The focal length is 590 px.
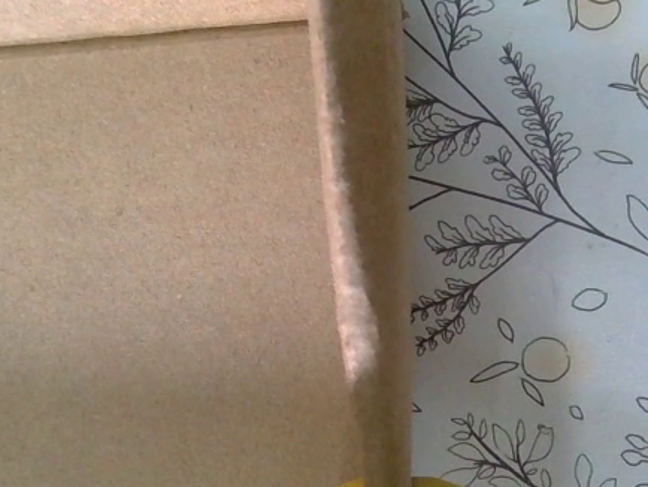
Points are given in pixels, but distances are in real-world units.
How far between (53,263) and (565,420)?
0.10 meters

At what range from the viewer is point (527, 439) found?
0.349ft

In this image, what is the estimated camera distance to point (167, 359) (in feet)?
0.38

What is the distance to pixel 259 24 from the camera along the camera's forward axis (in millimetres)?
107

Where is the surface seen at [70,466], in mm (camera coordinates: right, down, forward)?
(-52, 46, 122)

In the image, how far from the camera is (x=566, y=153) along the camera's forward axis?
0.10 meters

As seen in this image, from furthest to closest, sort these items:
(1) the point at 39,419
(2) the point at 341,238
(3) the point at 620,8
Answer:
(1) the point at 39,419
(3) the point at 620,8
(2) the point at 341,238

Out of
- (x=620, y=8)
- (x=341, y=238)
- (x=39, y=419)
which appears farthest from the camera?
(x=39, y=419)

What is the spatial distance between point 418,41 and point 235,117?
0.119 ft

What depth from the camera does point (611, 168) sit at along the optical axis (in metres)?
0.10

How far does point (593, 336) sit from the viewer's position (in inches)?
4.07

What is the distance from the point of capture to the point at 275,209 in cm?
10.8

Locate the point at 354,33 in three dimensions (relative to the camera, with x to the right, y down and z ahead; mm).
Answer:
(3, -22, 62)

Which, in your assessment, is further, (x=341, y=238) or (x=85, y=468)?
(x=85, y=468)

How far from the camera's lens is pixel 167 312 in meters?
0.11

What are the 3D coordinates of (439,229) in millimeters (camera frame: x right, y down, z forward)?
(22, -3, 109)

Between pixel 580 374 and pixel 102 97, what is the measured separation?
0.338 ft

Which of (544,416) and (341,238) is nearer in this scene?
(341,238)

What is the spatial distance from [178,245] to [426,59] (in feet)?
0.19

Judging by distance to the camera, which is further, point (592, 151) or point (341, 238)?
point (592, 151)

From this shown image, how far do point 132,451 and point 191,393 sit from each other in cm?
1.8

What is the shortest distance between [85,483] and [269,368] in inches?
1.86

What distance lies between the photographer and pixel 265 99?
107 mm
